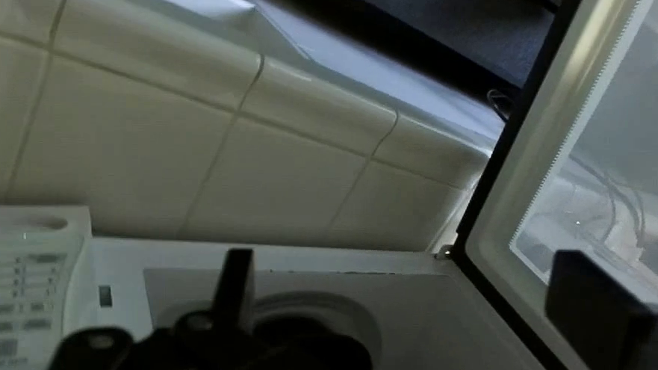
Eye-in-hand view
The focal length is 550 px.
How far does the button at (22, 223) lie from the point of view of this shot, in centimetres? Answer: I'd say 40.2 cm.
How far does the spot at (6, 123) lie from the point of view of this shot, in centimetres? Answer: I'd say 40.6 cm.
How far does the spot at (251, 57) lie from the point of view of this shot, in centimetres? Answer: I'd say 45.3 cm.
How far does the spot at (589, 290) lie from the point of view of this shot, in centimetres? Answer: I'd say 14.2 cm.
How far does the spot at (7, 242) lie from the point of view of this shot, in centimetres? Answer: I'd say 37.9 cm.
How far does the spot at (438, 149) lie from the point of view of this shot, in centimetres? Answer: I'd say 58.9 cm.
